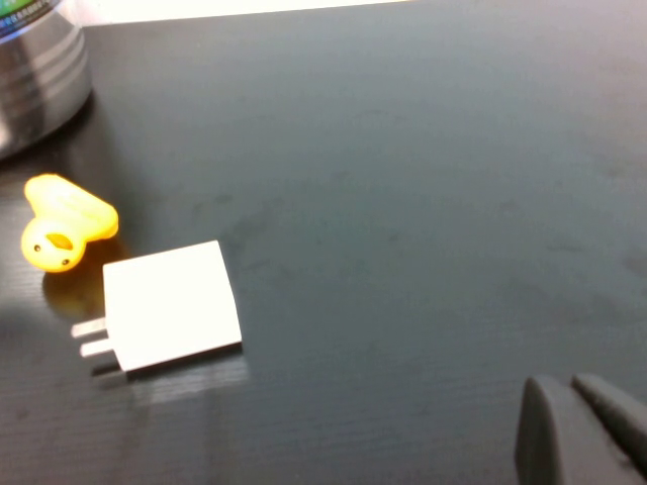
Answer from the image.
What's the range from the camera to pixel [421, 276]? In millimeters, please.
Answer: 328 millimeters.
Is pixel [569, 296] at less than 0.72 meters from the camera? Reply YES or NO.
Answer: YES.
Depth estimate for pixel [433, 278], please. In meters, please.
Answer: 0.327 meters.
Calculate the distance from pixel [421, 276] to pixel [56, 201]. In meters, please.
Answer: 0.194 meters.
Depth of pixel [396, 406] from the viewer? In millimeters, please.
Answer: 270 millimeters.
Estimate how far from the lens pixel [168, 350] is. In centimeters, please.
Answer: 28.5 centimeters.
